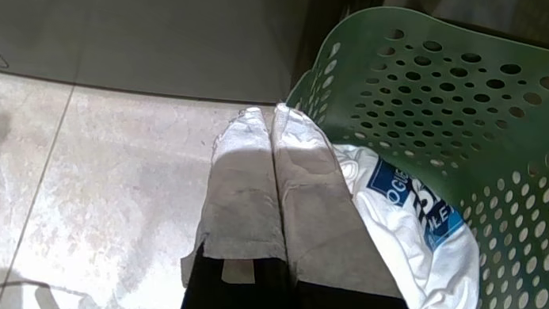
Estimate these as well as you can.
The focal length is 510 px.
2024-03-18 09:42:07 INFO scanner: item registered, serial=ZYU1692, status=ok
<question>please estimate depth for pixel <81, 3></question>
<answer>0.56 m</answer>
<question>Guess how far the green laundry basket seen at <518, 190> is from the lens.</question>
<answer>0.62 m</answer>
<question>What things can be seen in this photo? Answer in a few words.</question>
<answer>Green basket, white printed fabric, gripper fingers, tiled floor</answer>
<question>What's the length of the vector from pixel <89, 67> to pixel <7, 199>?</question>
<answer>0.23 m</answer>
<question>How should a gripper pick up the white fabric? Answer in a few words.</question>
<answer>Pinch a loose fold and lift gently</answer>
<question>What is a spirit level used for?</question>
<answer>A spirit level is used to check whether a surface is perfectly horizontal or vertical.</answer>
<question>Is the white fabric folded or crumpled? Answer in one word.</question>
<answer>Crumpled</answer>
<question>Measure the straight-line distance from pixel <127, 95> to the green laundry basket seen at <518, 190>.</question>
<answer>0.56 m</answer>
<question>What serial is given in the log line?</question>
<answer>The serial in the log line is ZYU1692.</answer>
